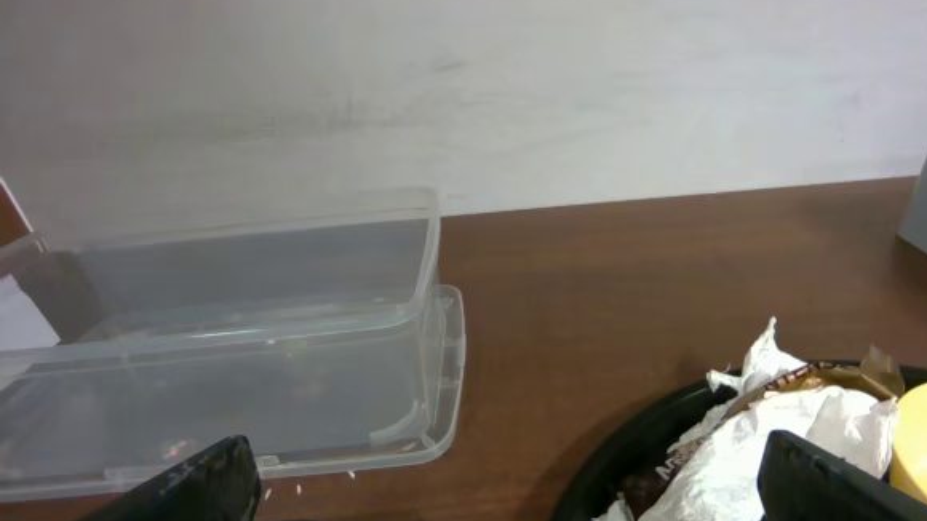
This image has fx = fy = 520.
Input: tool tip to the shallow black tray at <633, 446>, distance please
In centimetres, please. Number only.
Output: 21.2
Input: How far in front of the end effector tip, along its axis, is the box at <272, 331>? In centimetres, please. Number only.
Output: 14.6
Input: Is the box at <272, 331> positioned to the left or right of the gripper in this frame?
Output: left
